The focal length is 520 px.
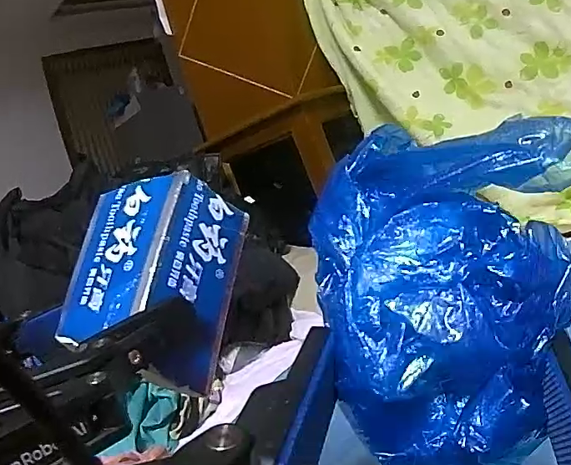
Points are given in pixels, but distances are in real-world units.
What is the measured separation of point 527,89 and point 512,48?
10.6cm

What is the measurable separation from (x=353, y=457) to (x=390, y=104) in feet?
2.99

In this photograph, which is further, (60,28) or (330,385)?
(60,28)

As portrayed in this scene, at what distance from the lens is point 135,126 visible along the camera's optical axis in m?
4.68

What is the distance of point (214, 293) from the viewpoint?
22.8 centimetres

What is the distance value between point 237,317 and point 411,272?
34.59 inches

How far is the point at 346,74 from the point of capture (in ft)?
4.42

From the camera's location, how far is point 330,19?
1.33 metres

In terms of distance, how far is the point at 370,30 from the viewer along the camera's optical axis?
49.99 inches

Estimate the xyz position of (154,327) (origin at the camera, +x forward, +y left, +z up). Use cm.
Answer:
(18.9, 5.1, -3.5)

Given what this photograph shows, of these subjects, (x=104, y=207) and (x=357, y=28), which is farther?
(x=357, y=28)

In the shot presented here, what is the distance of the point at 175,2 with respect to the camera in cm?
143.8

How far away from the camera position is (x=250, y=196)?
4.901 feet

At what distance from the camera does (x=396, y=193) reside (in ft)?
0.46

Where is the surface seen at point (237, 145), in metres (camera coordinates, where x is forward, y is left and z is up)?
(1.450, 0.142, 0.241)

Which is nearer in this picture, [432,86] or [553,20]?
[553,20]

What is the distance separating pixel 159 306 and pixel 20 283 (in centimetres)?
78.9

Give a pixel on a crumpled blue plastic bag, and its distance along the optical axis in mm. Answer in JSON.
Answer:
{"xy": [441, 331], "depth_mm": 112}
